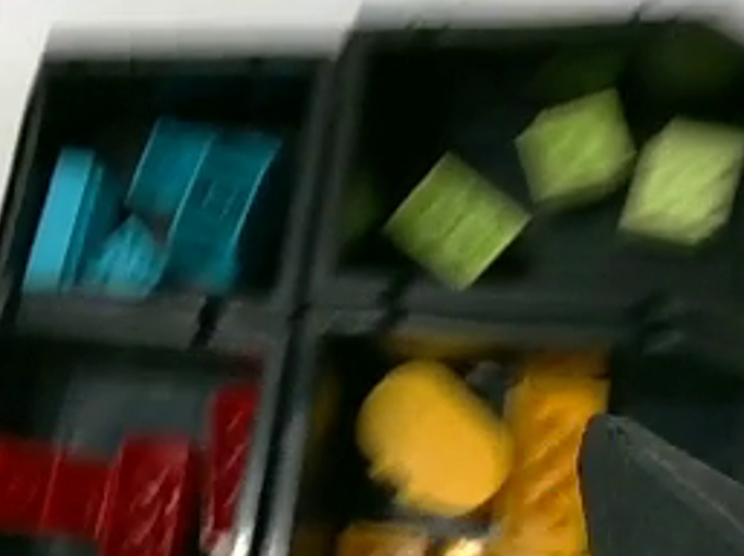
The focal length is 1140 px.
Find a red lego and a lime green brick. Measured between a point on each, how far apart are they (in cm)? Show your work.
Red lego: at (157, 467), depth ~ 48.9 cm
Lime green brick: at (453, 221), depth ~ 48.0 cm
Offset across the image ~ 16.3 cm
Depth offset = 48.9 - 48.0 = 0.9 cm
Straight-line distance = sqrt(offset across the image**2 + depth offset**2) = sqrt(16.3**2 + 0.9**2) = 16.3 cm
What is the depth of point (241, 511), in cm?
41.3
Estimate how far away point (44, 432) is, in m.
0.535
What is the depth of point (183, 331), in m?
0.442
